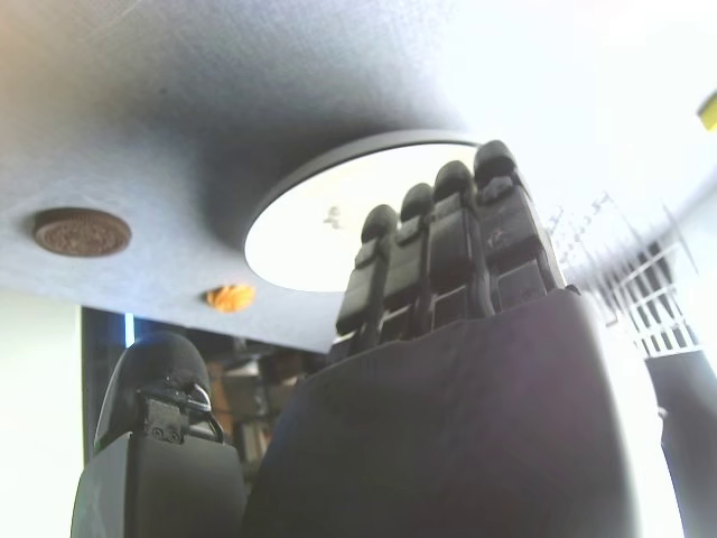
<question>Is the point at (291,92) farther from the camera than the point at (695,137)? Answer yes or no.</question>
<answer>No</answer>
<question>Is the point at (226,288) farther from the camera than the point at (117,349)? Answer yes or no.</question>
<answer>No</answer>
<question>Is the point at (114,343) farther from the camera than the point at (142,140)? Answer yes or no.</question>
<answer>Yes</answer>
